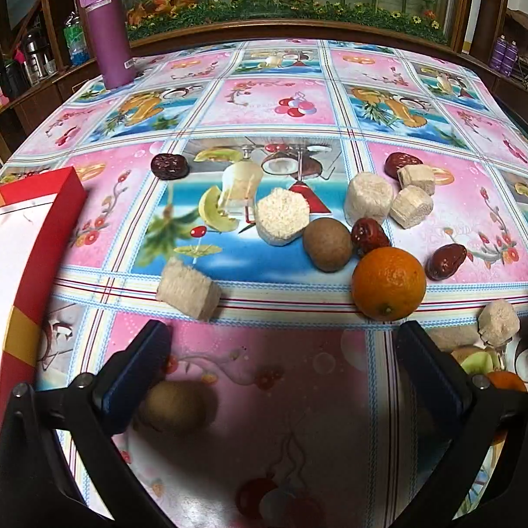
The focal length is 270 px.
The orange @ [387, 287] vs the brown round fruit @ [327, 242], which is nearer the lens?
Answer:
The orange is closest.
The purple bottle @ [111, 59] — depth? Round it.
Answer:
Roughly 29 centimetres.
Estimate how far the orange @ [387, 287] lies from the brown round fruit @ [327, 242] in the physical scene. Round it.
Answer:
It comes to 4 centimetres.
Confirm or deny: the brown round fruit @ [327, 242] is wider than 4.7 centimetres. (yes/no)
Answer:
no
